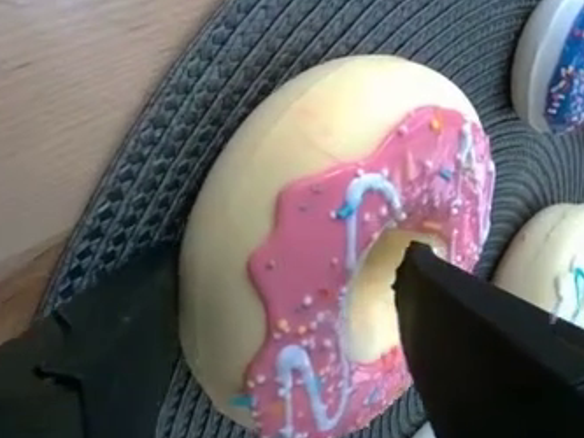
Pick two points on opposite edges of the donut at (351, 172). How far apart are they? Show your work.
True span ≈ 7.7 cm
Opposite edges: (232, 419), (424, 67)
Span in the image = √((424 - 232)² + (419 - 67)²) = 401 px
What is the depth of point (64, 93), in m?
0.088
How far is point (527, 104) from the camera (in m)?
0.180
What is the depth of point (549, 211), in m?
0.232
